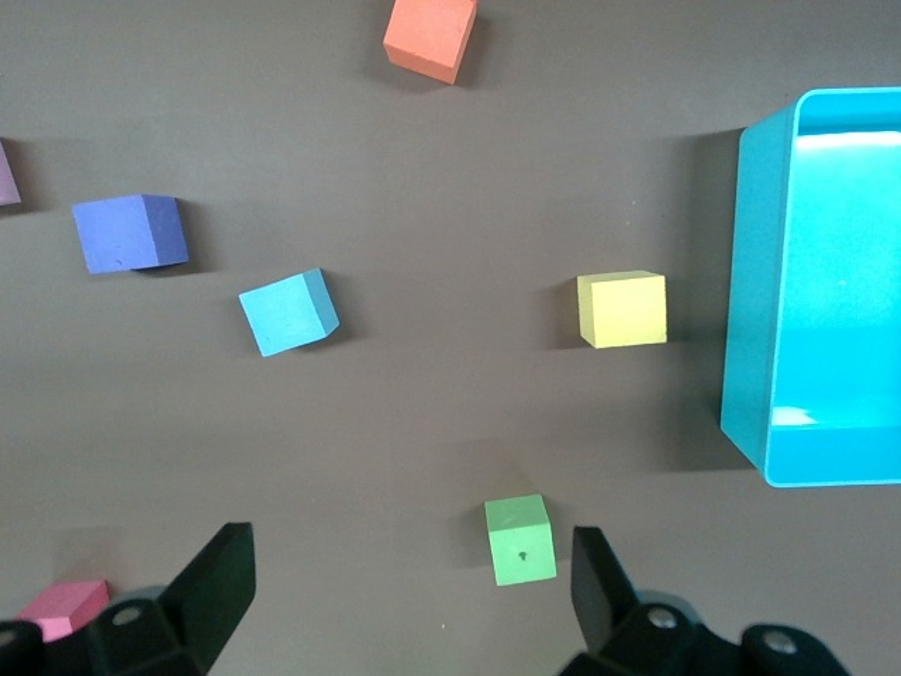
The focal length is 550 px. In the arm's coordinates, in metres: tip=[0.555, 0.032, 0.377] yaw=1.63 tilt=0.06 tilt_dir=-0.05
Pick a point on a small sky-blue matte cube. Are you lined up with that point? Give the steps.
Small sky-blue matte cube: at (289, 313)
Going straight down, the gripper lands at: (441, 331)
Gap right in the picture ≈ -0.132 m
Gap up in the picture ≈ 0.027 m
Picture right, in the arm's axes = (cos(yaw), sin(yaw)) = (cos(1.63), sin(1.63)) = (-0.059, 0.998)
Picture up, in the arm's axes = (-sin(yaw), cos(yaw)) = (-0.998, -0.059)
Move = gap right * picture right + gap up * picture up = -0.132 * (-0.059, 0.998) + 0.027 * (-0.998, -0.059) = (-0.019, -0.133) m
New position = tip + move = (0.555, 0.032) + (-0.019, -0.133) = (0.536, -0.101) m
Distance to move = sqrt((-0.019)^2 + (-0.133)^2) = 0.134 m
Lined up (within 0.02 m)? 0.134 >= 0.02, so no
